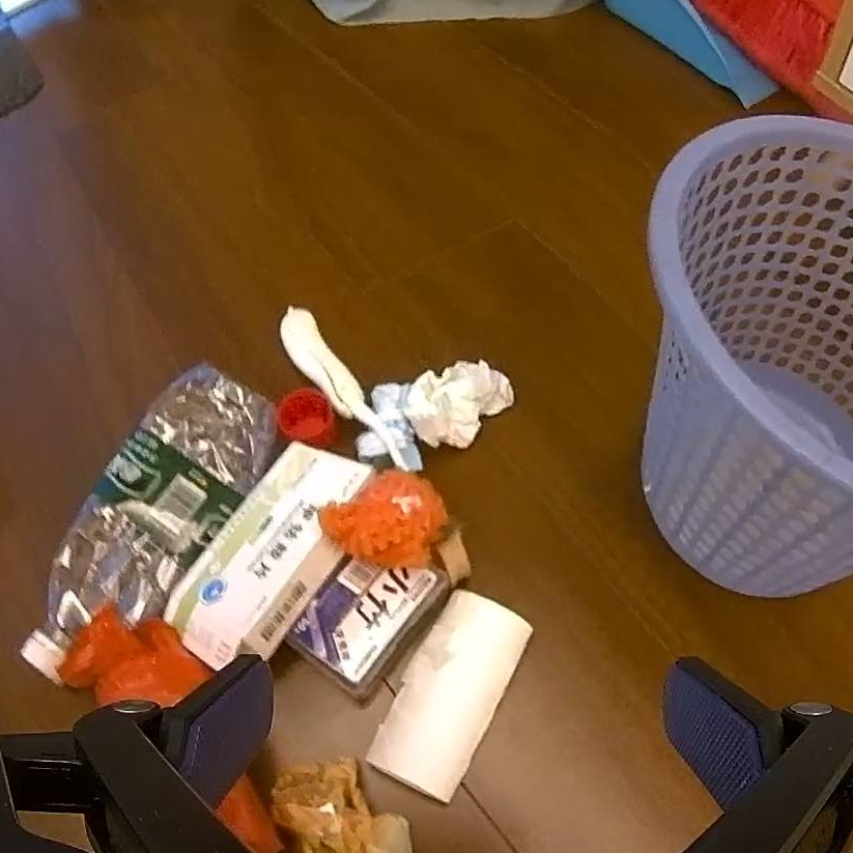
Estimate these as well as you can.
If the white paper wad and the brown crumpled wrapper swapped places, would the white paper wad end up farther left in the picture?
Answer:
yes
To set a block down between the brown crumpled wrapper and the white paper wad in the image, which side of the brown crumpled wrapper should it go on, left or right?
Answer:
right
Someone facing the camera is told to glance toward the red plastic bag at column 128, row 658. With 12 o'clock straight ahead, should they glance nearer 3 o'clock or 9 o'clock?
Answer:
3 o'clock
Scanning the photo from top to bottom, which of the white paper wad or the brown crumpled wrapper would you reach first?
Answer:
the white paper wad
